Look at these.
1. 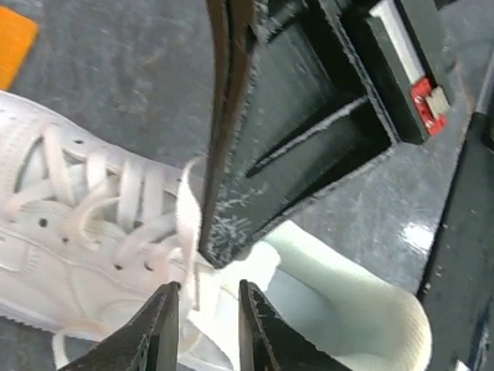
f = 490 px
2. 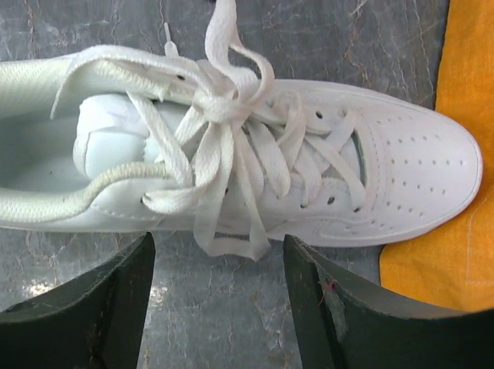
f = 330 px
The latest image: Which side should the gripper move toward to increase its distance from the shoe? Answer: Right
